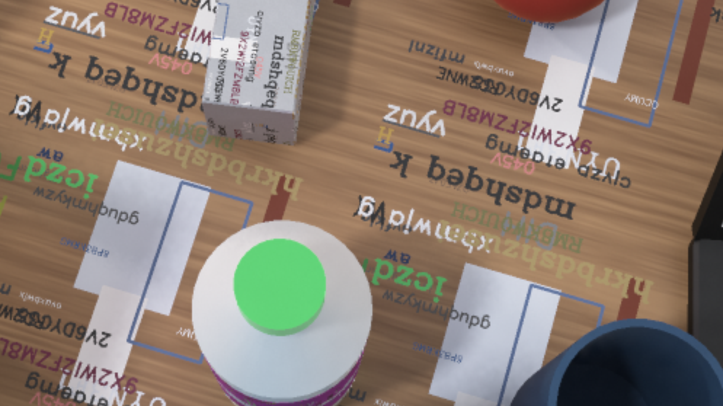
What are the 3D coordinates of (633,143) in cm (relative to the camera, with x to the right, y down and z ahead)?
(12.2, -2.7, 58.2)

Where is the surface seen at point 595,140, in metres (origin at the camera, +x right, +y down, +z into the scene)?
(0.105, -0.028, 0.582)

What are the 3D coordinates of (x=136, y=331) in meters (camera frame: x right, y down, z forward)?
(-0.097, 0.055, 0.551)

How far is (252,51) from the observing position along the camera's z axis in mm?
538

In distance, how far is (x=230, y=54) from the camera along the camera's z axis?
53.8cm

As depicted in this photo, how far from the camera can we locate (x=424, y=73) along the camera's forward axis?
0.587 meters

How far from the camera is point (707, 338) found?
54.8 cm

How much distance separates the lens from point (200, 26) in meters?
0.588

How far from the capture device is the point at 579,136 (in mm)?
582

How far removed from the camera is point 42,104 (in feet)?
1.889

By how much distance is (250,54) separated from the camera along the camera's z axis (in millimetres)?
538

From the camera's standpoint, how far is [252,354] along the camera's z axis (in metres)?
0.436
